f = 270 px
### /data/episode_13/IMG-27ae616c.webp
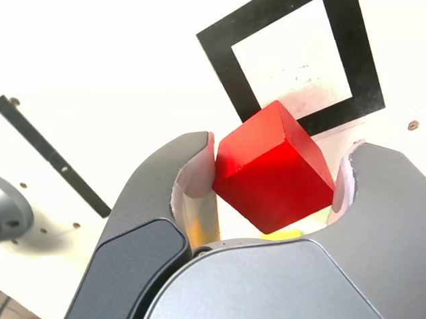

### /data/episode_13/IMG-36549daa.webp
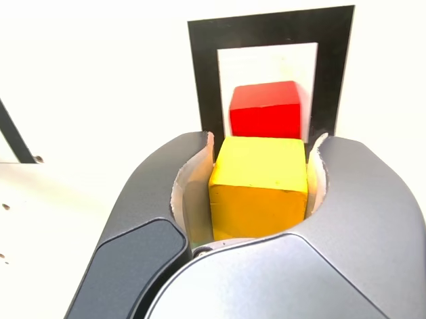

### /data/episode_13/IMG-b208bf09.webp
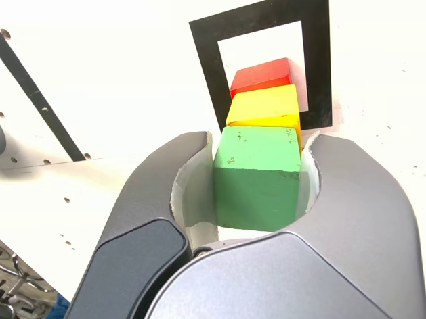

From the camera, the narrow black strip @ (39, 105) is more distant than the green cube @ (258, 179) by 164 mm.
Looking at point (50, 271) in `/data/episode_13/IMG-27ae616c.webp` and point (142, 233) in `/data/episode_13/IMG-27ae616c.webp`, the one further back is point (50, 271) in `/data/episode_13/IMG-27ae616c.webp`.
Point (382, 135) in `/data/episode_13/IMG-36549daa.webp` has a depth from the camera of 184 mm.
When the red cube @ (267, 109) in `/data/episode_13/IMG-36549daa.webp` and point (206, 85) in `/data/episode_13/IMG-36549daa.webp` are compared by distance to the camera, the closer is the red cube @ (267, 109) in `/data/episode_13/IMG-36549daa.webp`.
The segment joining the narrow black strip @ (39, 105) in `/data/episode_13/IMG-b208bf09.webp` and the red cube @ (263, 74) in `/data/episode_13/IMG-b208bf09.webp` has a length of 235 mm.
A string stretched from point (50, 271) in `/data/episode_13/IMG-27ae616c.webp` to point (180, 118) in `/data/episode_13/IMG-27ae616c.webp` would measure 314 mm.
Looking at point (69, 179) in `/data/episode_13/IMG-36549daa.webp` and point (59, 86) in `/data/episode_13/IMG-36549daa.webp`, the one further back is point (69, 179) in `/data/episode_13/IMG-36549daa.webp`.
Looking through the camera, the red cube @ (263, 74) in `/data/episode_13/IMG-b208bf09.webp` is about 185 mm away.
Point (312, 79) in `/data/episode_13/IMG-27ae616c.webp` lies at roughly 185 mm from the camera.
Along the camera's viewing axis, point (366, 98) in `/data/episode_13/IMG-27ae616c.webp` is 186 mm out.
